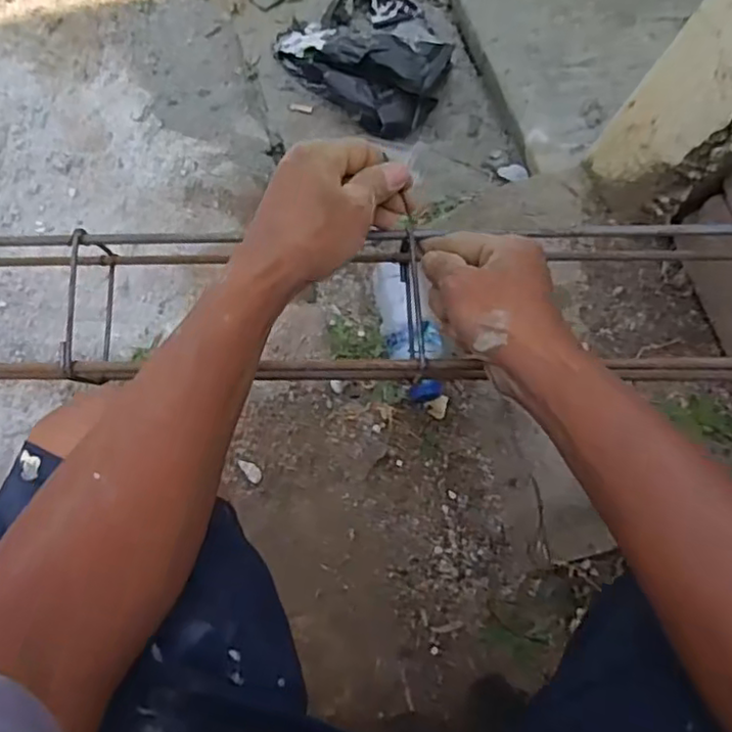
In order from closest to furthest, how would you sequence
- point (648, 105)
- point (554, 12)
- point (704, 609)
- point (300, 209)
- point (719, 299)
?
1. point (704, 609)
2. point (300, 209)
3. point (648, 105)
4. point (719, 299)
5. point (554, 12)

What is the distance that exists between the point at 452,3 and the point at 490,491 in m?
0.637

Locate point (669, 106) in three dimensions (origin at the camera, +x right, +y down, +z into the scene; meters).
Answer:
(0.259, -0.223, 0.564)

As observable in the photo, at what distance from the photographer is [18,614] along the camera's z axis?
0.931 feet

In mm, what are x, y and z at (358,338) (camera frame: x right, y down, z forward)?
(-10, -32, 740)

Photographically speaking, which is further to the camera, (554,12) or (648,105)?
(554,12)

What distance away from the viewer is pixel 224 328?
346 millimetres

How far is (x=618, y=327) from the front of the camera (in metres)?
0.685

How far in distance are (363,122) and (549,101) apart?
0.226 m

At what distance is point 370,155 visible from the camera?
0.414 metres

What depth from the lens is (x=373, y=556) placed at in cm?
67.9

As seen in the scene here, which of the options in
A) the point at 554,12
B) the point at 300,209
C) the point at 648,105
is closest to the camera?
the point at 300,209

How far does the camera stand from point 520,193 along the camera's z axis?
28.71 inches

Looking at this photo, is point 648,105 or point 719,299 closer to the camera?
point 648,105

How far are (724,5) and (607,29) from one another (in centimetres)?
36.0

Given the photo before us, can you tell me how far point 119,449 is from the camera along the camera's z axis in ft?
1.041

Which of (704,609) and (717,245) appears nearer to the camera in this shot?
(704,609)

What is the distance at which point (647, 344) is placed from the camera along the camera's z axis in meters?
0.679

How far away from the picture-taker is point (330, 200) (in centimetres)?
37.5

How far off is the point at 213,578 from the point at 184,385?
12.9cm

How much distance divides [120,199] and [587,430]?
2.125 feet

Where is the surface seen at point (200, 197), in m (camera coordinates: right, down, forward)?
(-0.206, -0.210, 0.784)

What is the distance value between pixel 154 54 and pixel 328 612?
0.728 m
